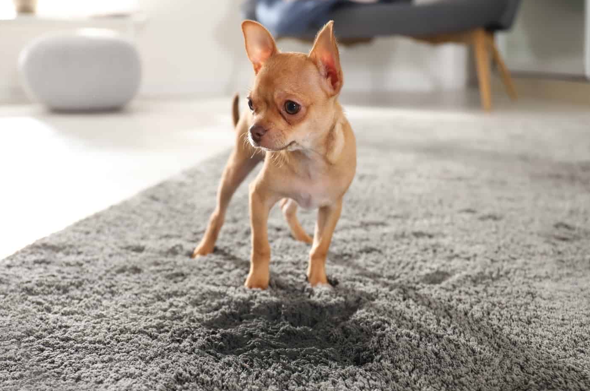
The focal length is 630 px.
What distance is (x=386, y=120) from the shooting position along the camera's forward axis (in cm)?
331

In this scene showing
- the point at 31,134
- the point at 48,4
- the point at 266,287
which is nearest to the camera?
the point at 266,287

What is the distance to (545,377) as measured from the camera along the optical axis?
0.82m

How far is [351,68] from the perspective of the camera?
17.2 ft

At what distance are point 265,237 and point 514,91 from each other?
146 inches

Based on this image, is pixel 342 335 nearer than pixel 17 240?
Yes

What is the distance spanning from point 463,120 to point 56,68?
92.8 inches

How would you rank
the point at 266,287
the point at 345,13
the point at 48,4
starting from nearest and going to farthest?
the point at 266,287, the point at 345,13, the point at 48,4

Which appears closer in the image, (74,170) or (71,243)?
(71,243)

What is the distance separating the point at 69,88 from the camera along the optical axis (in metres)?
3.74

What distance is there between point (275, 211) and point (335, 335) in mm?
716

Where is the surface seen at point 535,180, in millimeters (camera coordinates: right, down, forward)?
(742, -46, 1922)

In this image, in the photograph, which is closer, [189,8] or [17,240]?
[17,240]

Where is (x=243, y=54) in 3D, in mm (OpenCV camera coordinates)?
(-422, -1152, 5103)

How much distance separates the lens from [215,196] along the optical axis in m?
1.77

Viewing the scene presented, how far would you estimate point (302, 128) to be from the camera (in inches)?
38.3

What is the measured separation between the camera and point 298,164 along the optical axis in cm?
106

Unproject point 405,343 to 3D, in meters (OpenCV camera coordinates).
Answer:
(0.16, 0.22, 0.91)

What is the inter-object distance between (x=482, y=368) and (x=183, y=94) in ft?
14.7

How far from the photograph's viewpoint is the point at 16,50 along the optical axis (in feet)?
15.7

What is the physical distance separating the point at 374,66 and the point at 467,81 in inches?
34.2

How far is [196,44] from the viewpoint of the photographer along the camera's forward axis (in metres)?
5.07

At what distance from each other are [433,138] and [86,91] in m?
2.15
